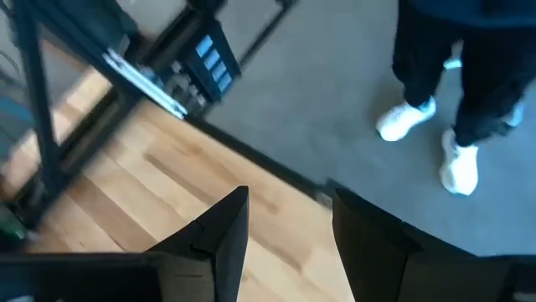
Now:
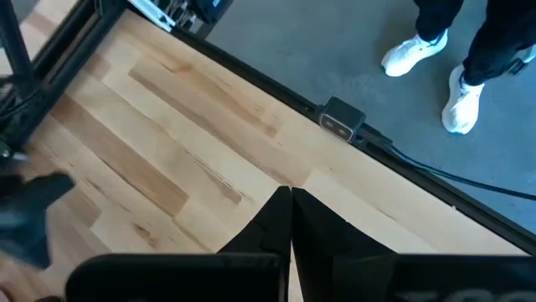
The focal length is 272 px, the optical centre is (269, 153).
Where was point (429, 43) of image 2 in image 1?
[418, 109]
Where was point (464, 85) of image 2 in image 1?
[456, 147]
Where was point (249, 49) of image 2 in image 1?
[251, 118]
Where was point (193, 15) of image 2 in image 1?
[202, 99]
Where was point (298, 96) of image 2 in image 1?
[298, 175]
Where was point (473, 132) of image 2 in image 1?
[474, 193]
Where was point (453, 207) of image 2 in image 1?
hidden
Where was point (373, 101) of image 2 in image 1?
[371, 164]
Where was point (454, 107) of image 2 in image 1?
[449, 168]
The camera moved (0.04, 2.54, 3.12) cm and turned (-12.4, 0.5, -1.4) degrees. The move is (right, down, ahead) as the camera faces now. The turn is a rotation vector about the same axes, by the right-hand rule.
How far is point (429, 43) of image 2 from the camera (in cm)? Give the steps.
Same point in image 1: (418, 109)
Lens distortion: small
Without the rotation = (418, 109) rotated by (12.4, -0.5, 1.4) degrees = (426, 50)
Shift in y = 50 - 43 = 7 px, too small to triangulate
Depth by eye: about 115.0 cm
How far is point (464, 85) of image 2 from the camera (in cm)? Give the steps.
Same point in image 1: (456, 147)
Lens distortion: small
Without the rotation = (456, 147) rotated by (12.4, -0.5, 1.4) degrees = (458, 92)
Shift in y = 92 - 85 = 7 px, too small to triangulate
Depth by eye: about 106.4 cm
